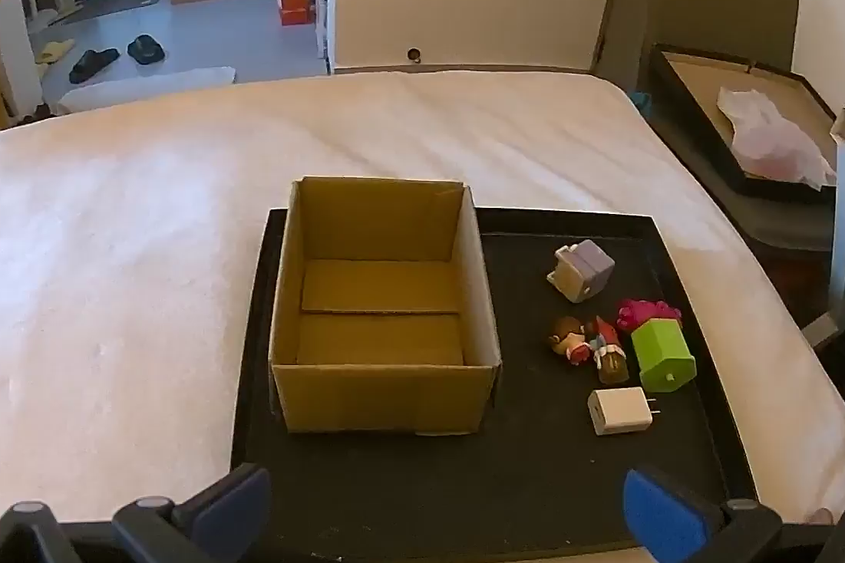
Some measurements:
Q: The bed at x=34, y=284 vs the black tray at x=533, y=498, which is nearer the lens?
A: black tray
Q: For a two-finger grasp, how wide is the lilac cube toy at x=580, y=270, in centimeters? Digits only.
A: 5.8
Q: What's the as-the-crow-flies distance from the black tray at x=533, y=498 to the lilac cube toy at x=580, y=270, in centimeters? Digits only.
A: 22.1
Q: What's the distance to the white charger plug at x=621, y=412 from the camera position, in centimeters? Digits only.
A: 45.8
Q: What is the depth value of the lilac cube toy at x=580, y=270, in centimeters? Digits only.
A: 52.4
